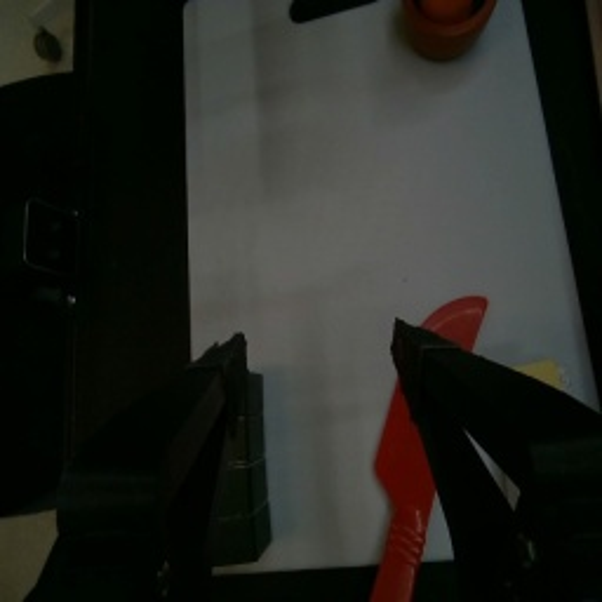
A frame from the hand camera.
> What's the length of the vector from the surface at 363,271 to the surface at 335,259?
0.023 m
> Estimate the distance that separates the surface at 372,370 and the surface at 452,186.
a: 0.062 m
b: 0.031 m
c: 0.124 m
c
> How far does the camera sit from the surface at 372,370?
a: 0.268 m
b: 0.548 m
c: 0.131 m
d: 0.064 m
a
> What's the z-distance of the surface at 570,309 from the camera?
a: 0.257 m
b: 0.417 m
a
